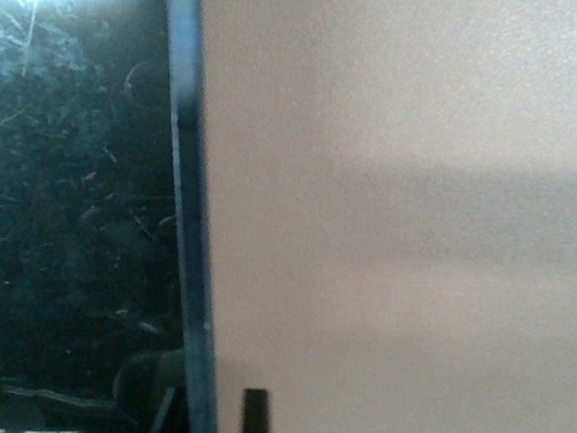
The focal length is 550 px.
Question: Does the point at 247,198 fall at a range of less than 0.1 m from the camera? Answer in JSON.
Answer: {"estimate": false}

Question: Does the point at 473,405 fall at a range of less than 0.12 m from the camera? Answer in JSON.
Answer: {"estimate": false}

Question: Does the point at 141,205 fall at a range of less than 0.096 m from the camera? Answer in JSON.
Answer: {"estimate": false}

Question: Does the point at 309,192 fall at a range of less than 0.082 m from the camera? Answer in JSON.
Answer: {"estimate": false}

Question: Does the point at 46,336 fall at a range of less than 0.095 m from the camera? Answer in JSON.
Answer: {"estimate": false}

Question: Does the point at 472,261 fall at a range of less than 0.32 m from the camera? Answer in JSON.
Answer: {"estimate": true}

